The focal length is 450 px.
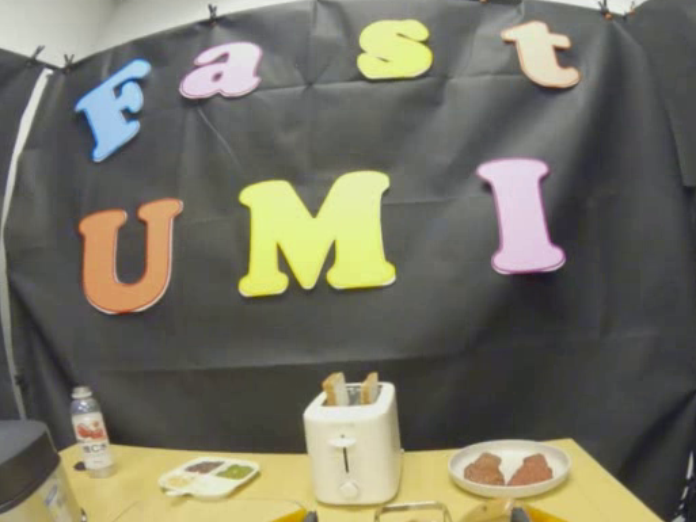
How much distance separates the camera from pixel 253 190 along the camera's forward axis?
3.404 ft

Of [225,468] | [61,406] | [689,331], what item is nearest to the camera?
[225,468]

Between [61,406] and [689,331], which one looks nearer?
[689,331]

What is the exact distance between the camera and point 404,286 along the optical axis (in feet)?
3.127

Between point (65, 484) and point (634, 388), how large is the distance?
112.5 centimetres

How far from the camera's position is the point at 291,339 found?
95.6 centimetres

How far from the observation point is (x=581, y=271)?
0.898 m

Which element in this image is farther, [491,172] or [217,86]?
[217,86]

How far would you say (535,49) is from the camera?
101.7 centimetres

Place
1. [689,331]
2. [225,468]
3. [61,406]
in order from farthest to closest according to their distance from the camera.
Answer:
[61,406], [689,331], [225,468]

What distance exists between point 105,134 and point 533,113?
1162 mm

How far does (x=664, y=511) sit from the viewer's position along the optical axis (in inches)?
29.32

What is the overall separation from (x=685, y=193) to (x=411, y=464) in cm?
98.2

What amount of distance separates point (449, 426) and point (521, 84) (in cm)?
98.1

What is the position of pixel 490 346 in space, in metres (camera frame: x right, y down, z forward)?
(0.308, 0.204, 0.899)

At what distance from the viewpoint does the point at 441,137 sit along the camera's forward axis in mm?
1013

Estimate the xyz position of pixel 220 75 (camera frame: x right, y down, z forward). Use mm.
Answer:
(-366, -607, 1095)

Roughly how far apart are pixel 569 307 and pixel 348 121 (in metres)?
0.722

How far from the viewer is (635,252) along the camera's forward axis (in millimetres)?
876

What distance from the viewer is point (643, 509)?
0.384 metres

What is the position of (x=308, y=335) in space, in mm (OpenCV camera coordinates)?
(-88, 183, 954)

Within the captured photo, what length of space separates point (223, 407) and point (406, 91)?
968 mm

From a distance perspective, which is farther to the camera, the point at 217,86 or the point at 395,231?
the point at 217,86
